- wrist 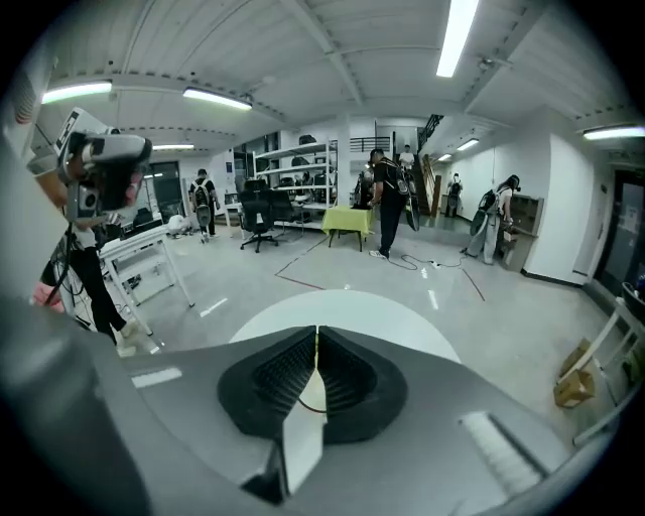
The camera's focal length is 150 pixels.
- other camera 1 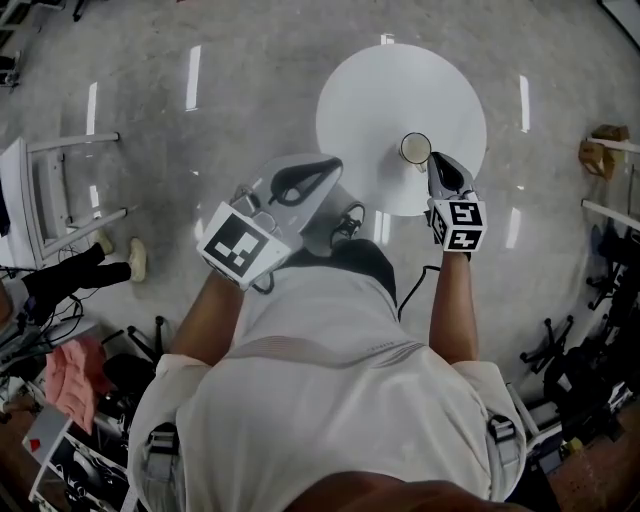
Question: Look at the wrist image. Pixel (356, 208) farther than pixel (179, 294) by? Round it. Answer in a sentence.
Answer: From the viewpoint, pixel (356, 208) is farther than pixel (179, 294) by approximately 1.1 meters.

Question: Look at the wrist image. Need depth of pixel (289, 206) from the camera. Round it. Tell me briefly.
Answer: The depth at pixel (289, 206) is 2.8 meters.

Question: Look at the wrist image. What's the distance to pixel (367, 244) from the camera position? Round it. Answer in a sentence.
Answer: From where the picture was taken, pixel (367, 244) is about 2.8 meters away.

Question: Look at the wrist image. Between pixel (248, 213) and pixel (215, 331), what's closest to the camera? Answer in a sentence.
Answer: Pixel (248, 213) and pixel (215, 331) differ in depth, and the closer of them is pixel (215, 331).

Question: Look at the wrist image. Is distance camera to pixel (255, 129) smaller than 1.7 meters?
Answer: No.

